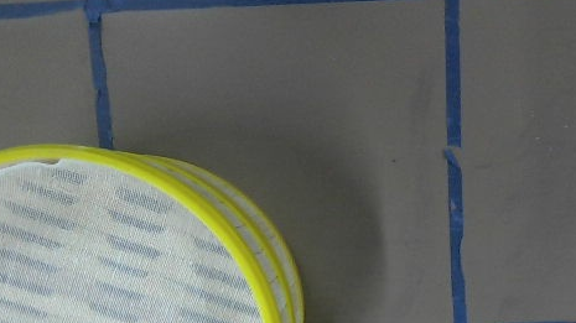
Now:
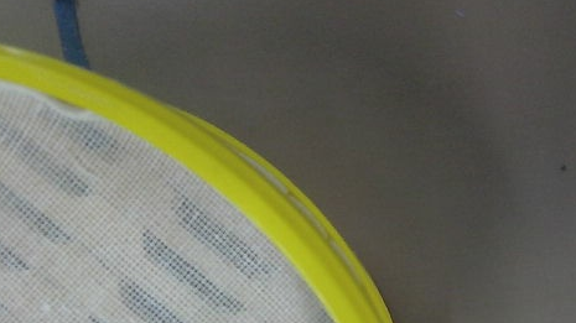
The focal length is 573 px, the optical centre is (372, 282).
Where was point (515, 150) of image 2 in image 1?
[364, 146]
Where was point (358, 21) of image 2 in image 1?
[271, 58]
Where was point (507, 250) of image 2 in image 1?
[355, 209]
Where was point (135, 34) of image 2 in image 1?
[136, 53]
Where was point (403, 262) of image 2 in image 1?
[288, 210]
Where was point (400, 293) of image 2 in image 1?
[285, 230]
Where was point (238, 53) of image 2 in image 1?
[197, 70]
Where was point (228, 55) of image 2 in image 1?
[191, 71]
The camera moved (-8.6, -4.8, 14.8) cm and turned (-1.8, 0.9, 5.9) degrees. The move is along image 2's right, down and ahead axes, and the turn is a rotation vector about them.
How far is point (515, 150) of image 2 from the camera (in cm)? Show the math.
In image 1: (364, 146)
Lens distortion: small
Without the rotation = (364, 146) rotated by (1.8, -0.9, -5.9) degrees = (340, 129)
Parallax in x = 340 − 515 = -175 px
Pixels from centre = 340 − 372 = -32 px
Depth = (focal length × move right − pixels from centre × move ahead) ÷ parallax = (573 × (-8.6) − (-32) × 14.8) ÷ (-175) = (-4927.8 − (-473.6)) ÷ (-175) = -4454.2 ÷ (-175) = 25.5 cm
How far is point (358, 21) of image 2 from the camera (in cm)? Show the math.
In image 1: (271, 58)
Lens distortion: small
Without the rotation = (271, 58) rotated by (1.8, -0.9, -5.9) degrees = (237, 49)
Parallax in x = 237 − 358 = -121 px
Pixels from centre = 237 − 372 = -135 px
Depth = (focal length × move right − pixels from centre × move ahead) ÷ parallax = (573 × (-8.6) − (-135) × 14.8) ÷ (-121) = (-4927.8 − (-1998)) ÷ (-121) = -2929.8 ÷ (-121) = 24.2 cm
